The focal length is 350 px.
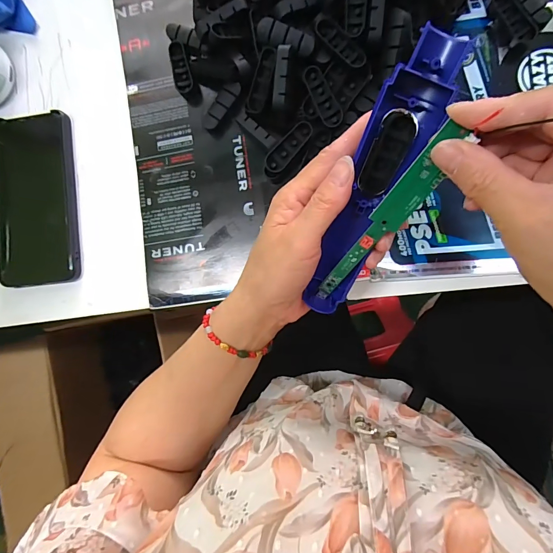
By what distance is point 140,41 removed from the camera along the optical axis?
32.5 centimetres

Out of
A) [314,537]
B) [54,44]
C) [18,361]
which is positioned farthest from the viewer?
[18,361]

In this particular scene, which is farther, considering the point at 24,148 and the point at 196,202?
the point at 24,148

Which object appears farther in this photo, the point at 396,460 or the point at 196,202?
the point at 196,202

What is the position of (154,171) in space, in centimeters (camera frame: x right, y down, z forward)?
(-11.1, -9.7, 32.3)

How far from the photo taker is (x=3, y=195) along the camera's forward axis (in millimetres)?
397

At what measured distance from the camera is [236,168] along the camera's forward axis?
309mm

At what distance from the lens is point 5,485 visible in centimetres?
79.8

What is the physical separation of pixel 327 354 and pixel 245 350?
28.5cm

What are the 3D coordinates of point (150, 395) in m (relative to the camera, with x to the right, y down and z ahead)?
(-0.101, 0.096, 0.287)

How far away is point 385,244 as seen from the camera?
223mm

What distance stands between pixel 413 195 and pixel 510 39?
0.643ft

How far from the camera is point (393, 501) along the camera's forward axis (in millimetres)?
190

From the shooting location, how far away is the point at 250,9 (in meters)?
0.284

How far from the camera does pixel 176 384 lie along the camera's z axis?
0.915ft

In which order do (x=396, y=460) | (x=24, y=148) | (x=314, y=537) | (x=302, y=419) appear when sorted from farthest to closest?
(x=24, y=148) → (x=302, y=419) → (x=396, y=460) → (x=314, y=537)

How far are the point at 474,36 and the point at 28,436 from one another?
1.071 metres

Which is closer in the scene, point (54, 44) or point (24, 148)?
point (54, 44)

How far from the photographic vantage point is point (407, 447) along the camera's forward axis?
0.228 m

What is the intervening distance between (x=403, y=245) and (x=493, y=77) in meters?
0.157

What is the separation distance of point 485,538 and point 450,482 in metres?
0.028

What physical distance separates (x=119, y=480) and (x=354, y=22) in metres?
0.372

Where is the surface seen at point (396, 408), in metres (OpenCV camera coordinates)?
(0.107, 0.117, 0.309)
